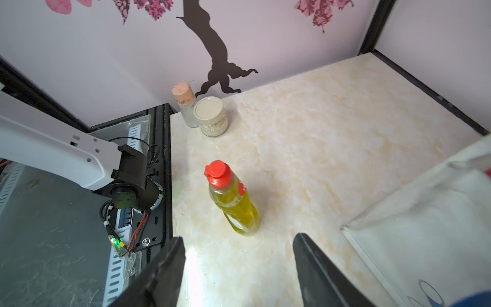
Q1. Which gripper side, right or left, should face away from the cream-lidded jar located at (210, 115) for a sideways push, as the camera sees it?
a: left
b: right
A1. b: right

Q2. Would the cream-lidded jar located at (210, 115) need a longer hook than the red cap located at (219, 175) to pull it in to the camera?
a: yes
b: no
A2. a: yes

